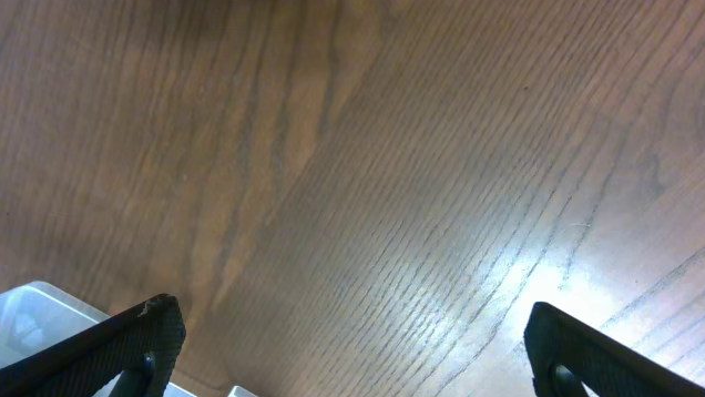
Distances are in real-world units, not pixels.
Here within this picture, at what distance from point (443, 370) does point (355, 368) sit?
6.0 centimetres

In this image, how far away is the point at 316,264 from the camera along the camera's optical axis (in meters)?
0.233

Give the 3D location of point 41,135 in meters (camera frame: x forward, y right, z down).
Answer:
(0.226, -0.199, -0.040)

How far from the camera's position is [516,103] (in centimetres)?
19.8

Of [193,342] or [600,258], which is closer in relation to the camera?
[600,258]

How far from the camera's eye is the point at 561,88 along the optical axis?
0.637 feet

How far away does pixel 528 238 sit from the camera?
0.710 ft

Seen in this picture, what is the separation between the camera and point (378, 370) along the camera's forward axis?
24.9 cm

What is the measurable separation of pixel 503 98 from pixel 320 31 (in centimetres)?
10.7

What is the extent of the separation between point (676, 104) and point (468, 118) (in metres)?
0.109

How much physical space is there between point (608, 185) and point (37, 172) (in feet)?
1.167

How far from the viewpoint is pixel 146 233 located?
23.8 centimetres

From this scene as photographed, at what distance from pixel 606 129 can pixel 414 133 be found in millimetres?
105

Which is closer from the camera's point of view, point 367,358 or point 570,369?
point 570,369

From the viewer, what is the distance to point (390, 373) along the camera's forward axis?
9.77 inches

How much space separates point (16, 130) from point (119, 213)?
8.2 centimetres

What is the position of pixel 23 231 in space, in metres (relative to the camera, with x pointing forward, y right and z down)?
(0.245, -0.228, 0.023)

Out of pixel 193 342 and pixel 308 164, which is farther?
pixel 193 342

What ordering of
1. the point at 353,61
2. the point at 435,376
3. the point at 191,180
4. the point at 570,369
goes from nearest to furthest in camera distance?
the point at 570,369, the point at 353,61, the point at 191,180, the point at 435,376

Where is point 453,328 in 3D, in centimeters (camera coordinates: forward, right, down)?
(23.6, 6.6, 8.5)

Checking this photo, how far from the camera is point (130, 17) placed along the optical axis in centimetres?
20.4

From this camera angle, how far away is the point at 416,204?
217 millimetres

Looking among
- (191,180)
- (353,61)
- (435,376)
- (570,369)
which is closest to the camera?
(570,369)
